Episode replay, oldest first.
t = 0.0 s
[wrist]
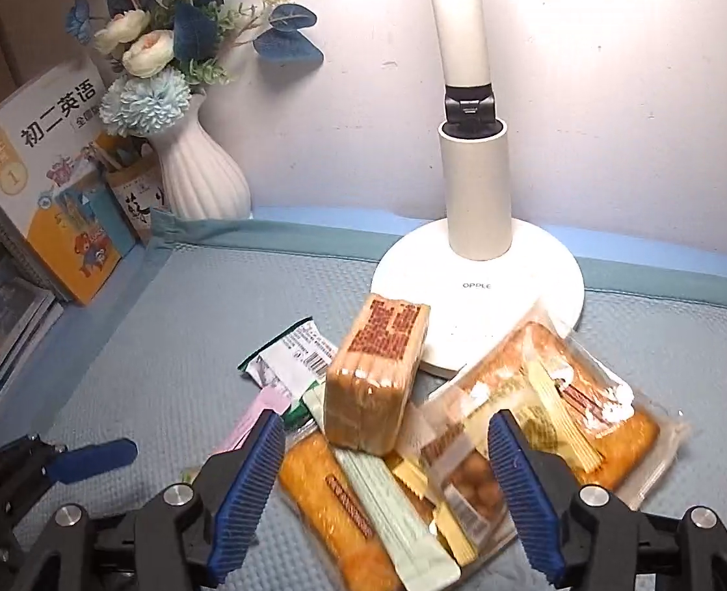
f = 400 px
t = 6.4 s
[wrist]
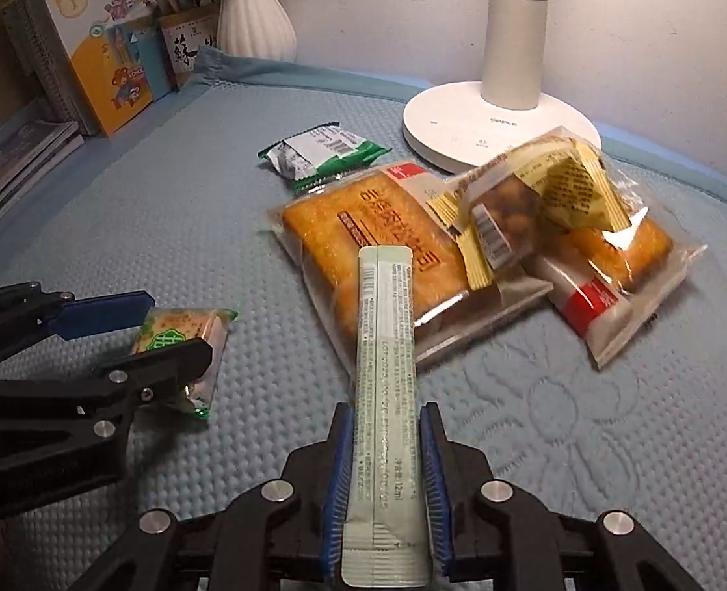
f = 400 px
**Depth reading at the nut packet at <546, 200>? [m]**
0.156 metres

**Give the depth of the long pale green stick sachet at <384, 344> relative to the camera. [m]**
0.134 metres

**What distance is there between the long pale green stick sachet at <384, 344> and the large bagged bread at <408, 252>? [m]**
0.046 metres

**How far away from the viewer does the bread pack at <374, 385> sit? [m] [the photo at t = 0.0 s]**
0.169 metres

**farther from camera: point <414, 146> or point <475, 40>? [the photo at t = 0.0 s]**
point <414, 146>

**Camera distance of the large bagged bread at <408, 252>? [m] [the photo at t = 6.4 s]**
0.163 metres

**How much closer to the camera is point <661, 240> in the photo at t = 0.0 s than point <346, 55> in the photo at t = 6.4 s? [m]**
0.119 metres

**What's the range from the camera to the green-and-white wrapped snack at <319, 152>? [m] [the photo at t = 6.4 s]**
0.255 metres

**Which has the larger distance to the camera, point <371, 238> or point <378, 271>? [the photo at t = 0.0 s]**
point <371, 238>

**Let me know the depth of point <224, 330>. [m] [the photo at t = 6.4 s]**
0.184 metres

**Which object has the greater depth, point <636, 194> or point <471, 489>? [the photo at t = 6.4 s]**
point <636, 194>

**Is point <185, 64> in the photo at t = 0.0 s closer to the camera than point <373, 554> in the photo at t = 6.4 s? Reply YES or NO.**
NO

